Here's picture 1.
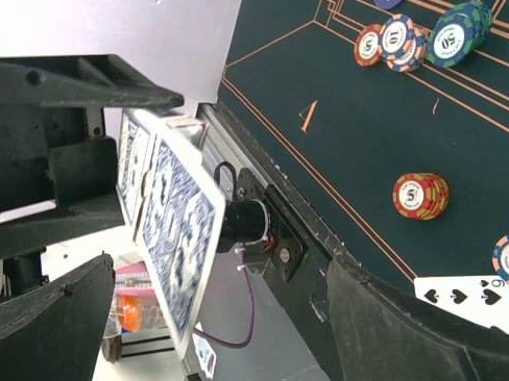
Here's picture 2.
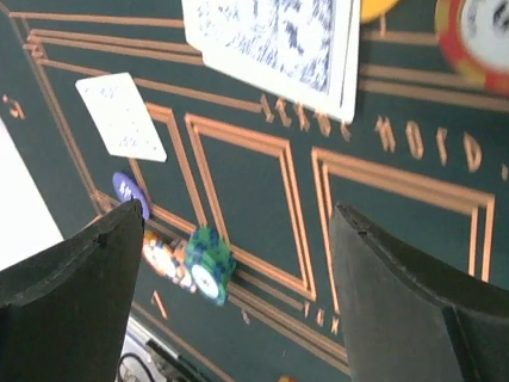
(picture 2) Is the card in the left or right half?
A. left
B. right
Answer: A
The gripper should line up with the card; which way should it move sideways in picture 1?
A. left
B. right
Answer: B
